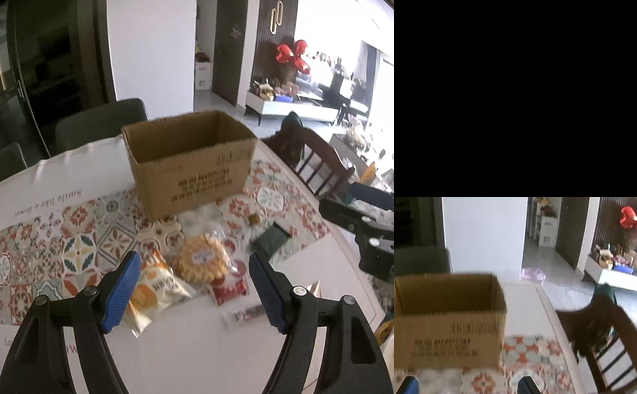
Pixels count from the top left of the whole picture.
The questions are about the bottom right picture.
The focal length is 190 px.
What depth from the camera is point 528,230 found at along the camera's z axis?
4.00m

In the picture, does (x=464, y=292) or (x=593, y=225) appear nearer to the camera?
(x=464, y=292)

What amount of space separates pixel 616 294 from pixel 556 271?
3.037ft

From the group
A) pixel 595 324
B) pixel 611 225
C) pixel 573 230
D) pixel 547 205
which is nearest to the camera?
pixel 595 324

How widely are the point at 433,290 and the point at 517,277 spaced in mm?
1238

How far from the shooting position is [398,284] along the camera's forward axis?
377mm

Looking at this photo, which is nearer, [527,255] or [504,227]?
[504,227]

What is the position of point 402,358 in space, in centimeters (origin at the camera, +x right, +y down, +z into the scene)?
(-22.2, 12.4, 32.0)

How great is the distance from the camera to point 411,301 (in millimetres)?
407

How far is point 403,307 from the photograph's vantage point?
1.346 ft

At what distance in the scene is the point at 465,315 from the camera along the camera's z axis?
294 mm

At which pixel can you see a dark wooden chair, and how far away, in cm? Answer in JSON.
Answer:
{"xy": [612, 344], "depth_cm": 55.4}

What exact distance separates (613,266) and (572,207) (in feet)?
4.29

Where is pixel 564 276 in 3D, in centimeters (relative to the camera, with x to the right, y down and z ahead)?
(70.0, -27.9, 265.6)

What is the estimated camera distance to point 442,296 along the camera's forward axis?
422mm

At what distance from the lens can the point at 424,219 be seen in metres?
1.37

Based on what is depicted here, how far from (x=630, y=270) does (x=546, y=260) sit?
4.433 feet

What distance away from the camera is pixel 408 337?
0.29m
